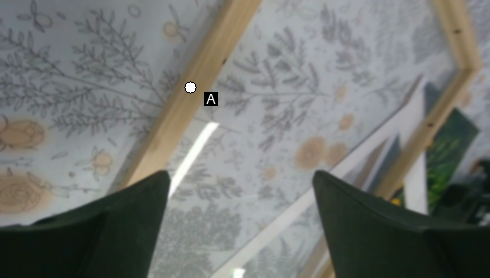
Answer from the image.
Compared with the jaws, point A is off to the left.
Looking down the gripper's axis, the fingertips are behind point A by 51 millimetres.
